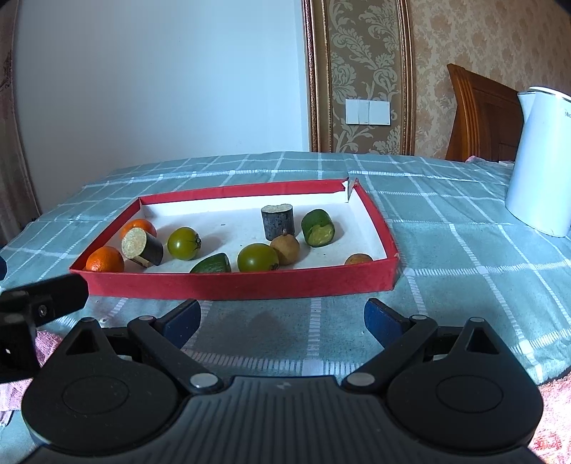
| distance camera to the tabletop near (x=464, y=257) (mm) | 246 |
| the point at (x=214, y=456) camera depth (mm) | 33 |
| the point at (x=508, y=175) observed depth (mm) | 526 |
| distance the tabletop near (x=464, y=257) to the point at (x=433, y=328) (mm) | 224 |
